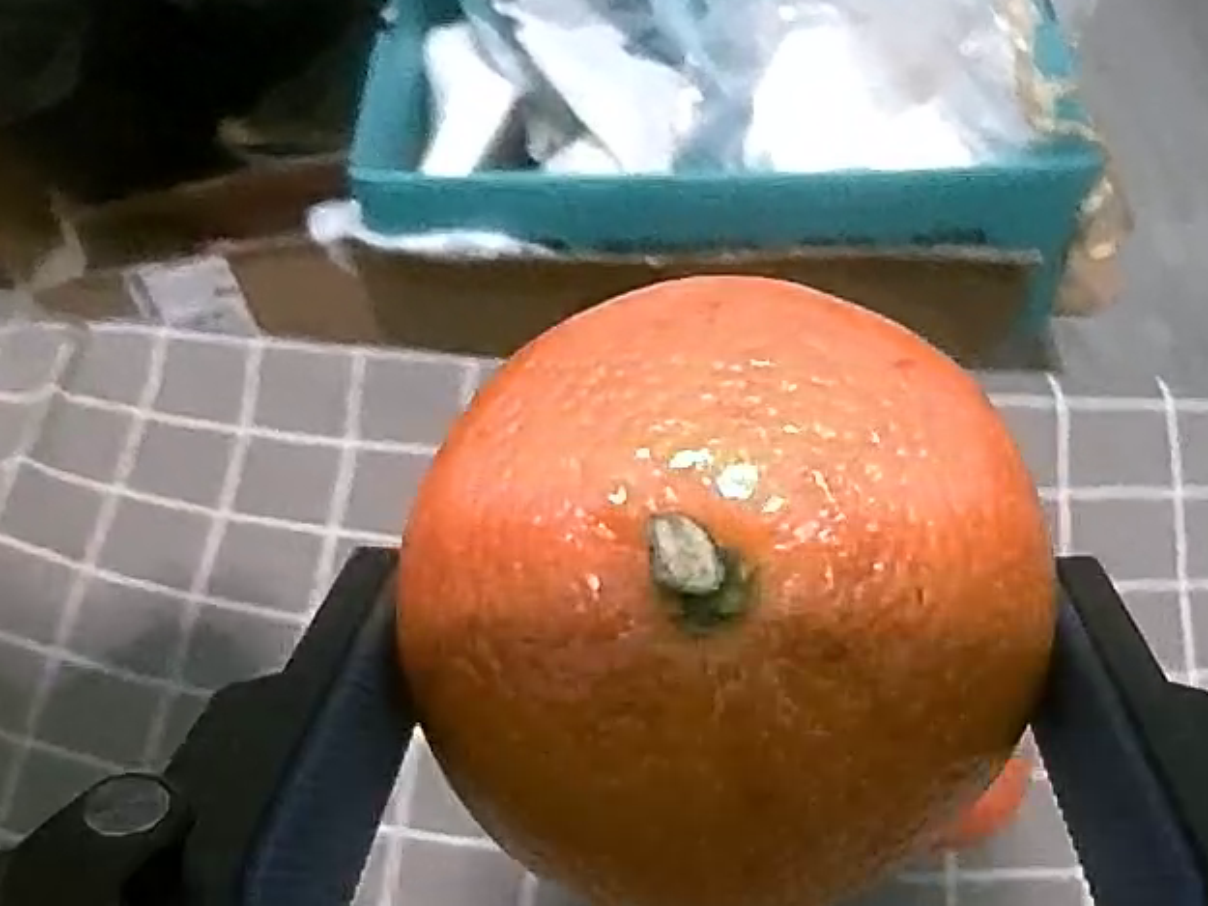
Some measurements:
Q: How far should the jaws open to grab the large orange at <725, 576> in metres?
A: Roughly 0.057m.
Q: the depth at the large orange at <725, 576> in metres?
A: Roughly 0.088m.
